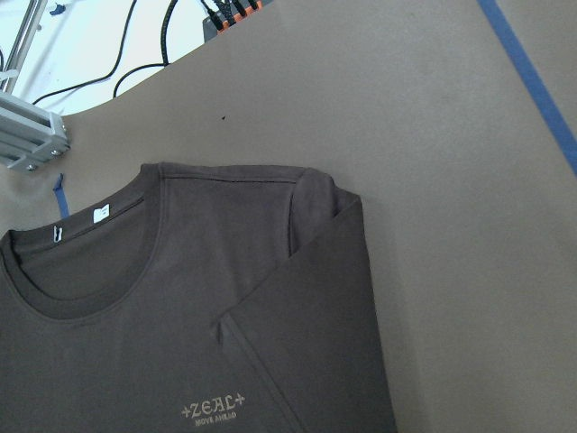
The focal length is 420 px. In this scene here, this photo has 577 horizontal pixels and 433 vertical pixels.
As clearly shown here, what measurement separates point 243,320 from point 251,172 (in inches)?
4.62

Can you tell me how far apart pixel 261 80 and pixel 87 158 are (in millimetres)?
190

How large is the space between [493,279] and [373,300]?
78 millimetres

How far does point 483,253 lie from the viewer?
0.270 meters

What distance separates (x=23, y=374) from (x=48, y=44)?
48.1cm

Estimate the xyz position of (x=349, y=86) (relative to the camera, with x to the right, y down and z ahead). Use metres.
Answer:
(0.046, -0.100, 0.325)

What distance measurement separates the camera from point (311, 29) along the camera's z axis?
1.133 feet

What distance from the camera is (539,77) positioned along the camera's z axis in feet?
0.908

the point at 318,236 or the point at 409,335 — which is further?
the point at 318,236

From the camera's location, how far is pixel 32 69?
0.623 m

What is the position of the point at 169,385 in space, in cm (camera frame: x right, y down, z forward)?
(-9.6, 13.6, 33.2)

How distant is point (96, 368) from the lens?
359mm

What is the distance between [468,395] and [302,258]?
0.138 meters

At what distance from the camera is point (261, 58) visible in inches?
14.08

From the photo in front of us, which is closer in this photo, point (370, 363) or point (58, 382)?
point (370, 363)

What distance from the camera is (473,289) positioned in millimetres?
268

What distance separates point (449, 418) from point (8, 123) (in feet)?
1.326

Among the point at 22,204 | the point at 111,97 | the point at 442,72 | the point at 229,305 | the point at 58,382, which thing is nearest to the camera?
the point at 442,72

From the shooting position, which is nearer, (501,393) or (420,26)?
(501,393)

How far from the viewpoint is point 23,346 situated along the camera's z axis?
39.3 centimetres

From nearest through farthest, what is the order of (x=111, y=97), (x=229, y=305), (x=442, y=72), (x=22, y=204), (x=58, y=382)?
(x=442, y=72)
(x=229, y=305)
(x=58, y=382)
(x=22, y=204)
(x=111, y=97)

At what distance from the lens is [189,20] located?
1.714ft

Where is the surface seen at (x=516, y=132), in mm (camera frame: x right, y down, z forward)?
(150, -55, 276)
